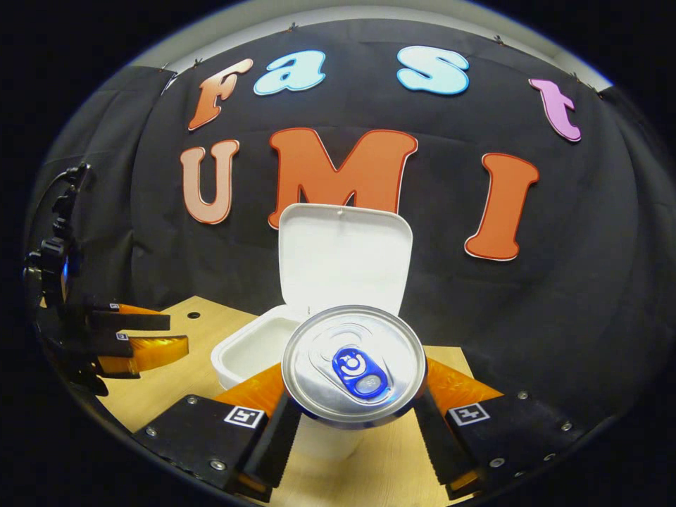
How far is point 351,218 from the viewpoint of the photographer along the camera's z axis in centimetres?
28.7

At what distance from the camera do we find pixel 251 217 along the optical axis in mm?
586

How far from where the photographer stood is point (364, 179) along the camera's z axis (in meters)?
0.46

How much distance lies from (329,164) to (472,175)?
31.5 centimetres

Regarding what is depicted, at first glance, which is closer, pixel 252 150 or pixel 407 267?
pixel 407 267

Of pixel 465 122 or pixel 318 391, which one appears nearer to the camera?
pixel 318 391

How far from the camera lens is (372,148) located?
0.43 meters

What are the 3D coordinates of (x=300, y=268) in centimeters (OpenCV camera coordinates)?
(-5.6, 2.5, 33.0)

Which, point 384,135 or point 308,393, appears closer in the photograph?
point 308,393

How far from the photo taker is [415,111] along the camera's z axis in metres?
0.38

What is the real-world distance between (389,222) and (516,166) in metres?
0.39

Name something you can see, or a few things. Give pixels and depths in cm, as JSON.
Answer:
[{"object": "open bin", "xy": [252, 355], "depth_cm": 27.7}]

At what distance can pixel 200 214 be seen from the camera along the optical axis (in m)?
0.64

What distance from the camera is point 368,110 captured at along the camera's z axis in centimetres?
40.0

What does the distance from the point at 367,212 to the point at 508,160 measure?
1.270 ft

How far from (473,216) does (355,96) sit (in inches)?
16.27

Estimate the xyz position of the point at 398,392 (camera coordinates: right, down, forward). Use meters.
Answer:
(0.028, 0.076, 0.087)

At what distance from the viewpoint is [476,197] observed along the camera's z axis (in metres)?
0.41
